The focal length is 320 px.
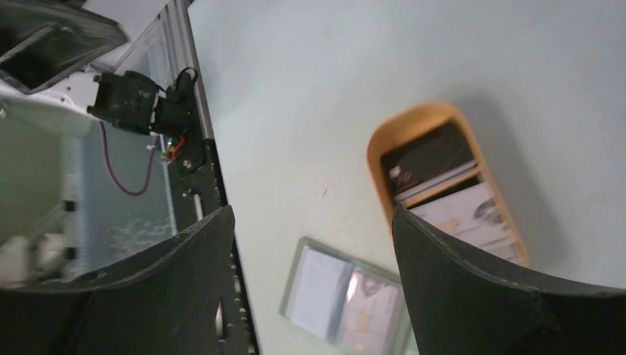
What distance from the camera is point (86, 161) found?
808 millimetres

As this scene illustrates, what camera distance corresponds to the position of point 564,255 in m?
0.269

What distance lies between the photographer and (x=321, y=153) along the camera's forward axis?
0.421 metres

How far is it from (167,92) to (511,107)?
0.586 m

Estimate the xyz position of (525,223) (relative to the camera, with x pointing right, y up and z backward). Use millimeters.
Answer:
(191, -42, -288)

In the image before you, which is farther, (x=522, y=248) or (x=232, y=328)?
(x=232, y=328)

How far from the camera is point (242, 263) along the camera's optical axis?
46.8 cm

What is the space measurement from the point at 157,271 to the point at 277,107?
16.47 inches

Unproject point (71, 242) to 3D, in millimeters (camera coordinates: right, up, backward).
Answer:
(-601, -159, -776)

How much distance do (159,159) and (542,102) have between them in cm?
61.6

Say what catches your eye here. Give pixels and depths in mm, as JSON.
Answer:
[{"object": "grey-green card holder", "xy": [344, 298], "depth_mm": 364}]

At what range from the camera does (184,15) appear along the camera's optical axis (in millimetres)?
658

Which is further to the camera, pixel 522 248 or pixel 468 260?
pixel 522 248

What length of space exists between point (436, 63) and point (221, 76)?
0.371m

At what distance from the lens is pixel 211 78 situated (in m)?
0.577

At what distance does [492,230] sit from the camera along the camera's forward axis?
0.284 metres

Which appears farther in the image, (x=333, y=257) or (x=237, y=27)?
(x=237, y=27)

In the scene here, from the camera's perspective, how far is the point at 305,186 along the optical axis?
427 millimetres
